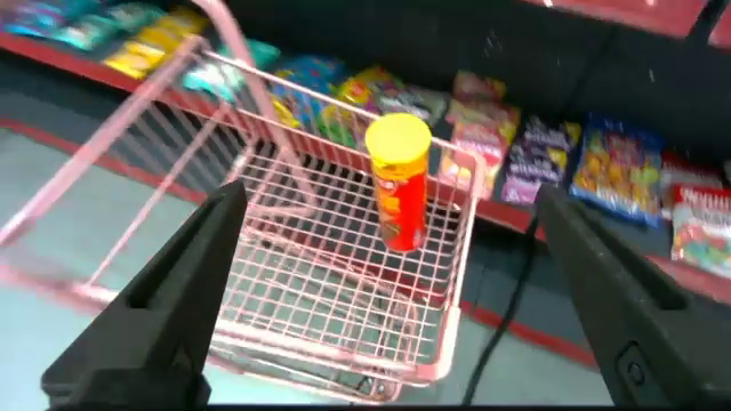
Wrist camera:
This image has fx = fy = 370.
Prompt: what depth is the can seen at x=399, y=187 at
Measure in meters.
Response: About 0.419 m.

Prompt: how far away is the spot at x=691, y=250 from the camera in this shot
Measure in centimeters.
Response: About 65.0 cm.

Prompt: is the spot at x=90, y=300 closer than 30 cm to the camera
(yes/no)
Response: No.

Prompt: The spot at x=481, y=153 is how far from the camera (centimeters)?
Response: About 74.1 cm.

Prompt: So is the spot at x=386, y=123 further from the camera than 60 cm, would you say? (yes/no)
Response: No.

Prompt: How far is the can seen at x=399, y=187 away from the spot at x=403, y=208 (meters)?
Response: About 0.043 m.

